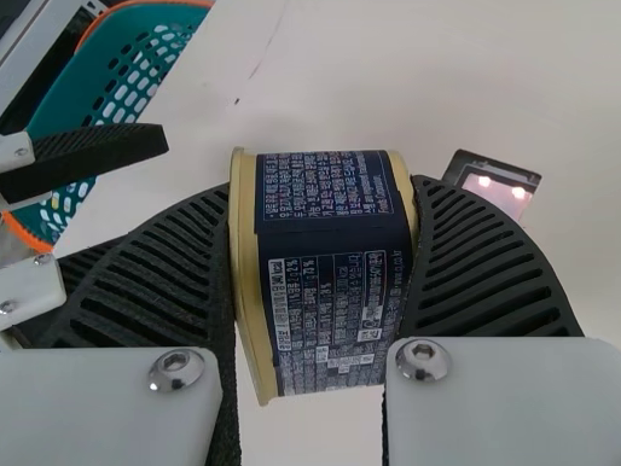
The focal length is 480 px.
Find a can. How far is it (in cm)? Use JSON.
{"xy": [324, 226], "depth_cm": 10.7}
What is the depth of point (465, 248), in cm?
9.6
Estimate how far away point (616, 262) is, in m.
0.27
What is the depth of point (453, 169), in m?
0.33
